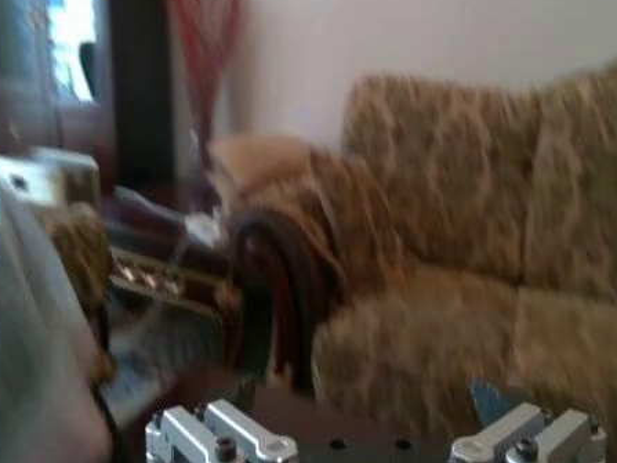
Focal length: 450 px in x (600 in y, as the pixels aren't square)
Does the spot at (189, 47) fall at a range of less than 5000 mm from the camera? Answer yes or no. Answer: yes
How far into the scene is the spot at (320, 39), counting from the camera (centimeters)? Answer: 208.6 cm
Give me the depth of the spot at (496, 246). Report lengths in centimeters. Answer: 154.4 cm
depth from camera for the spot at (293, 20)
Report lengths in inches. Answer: 84.1 in
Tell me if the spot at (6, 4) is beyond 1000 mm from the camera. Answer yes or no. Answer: yes
